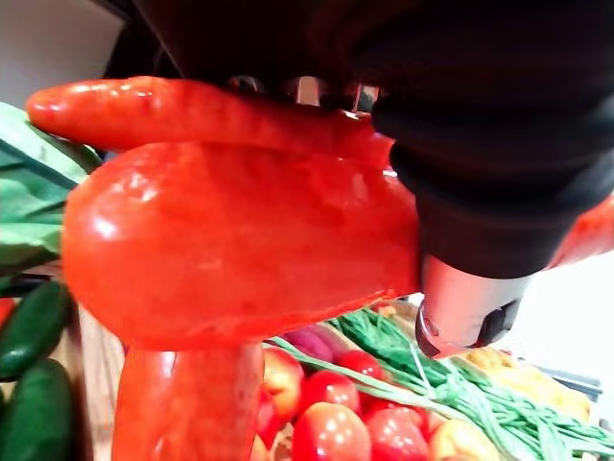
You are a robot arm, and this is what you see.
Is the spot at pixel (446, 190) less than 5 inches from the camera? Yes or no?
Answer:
yes
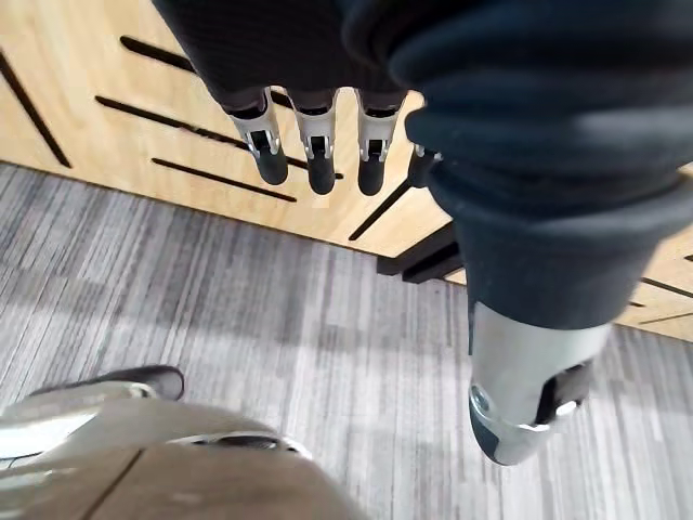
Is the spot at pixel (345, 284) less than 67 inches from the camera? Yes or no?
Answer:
yes
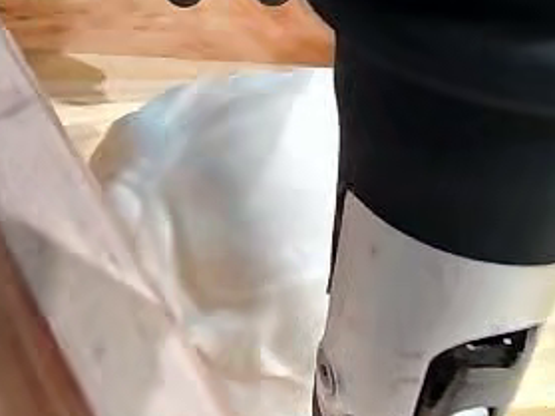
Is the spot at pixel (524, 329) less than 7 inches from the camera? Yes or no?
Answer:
yes
